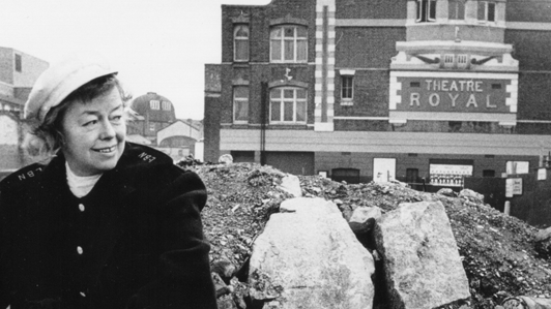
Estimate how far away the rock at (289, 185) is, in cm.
616.4
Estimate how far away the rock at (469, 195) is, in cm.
814.8
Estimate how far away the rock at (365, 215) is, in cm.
517.6
